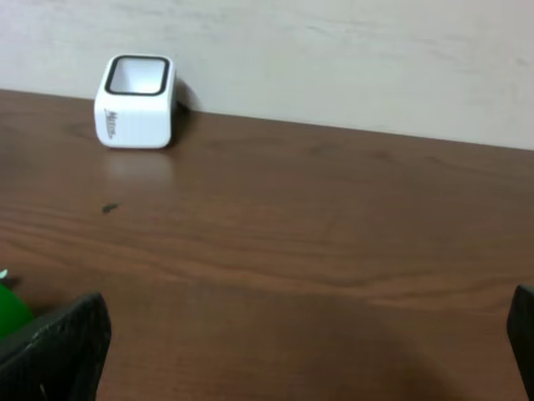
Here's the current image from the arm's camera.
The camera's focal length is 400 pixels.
Relative to my gripper, is the white barcode scanner on the left or the right? Tell me briefly. Answer: Going by the photo, left.
how far is the white barcode scanner in front of gripper along the direction its pointing
Tell me briefly. Answer: About 0.389 meters along the axis.
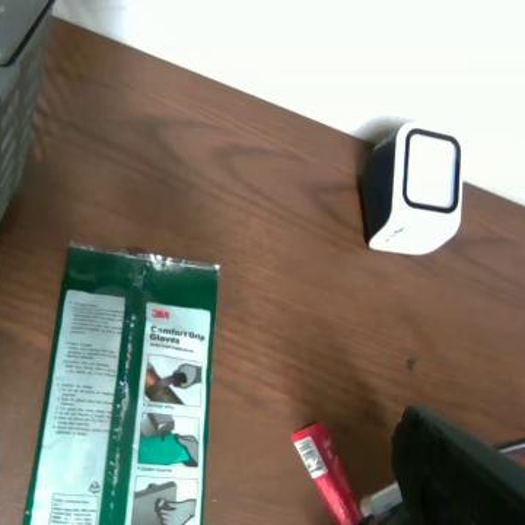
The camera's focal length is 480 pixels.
Relative to my gripper, is the package at pixel x=118, y=471 on the left or the right? Tell me briefly. Answer: Going by the photo, left.
how far is the package at pixel x=118, y=471 in front of gripper along the direction its pointing
Tell me briefly. Answer: About 0.194 meters along the axis.
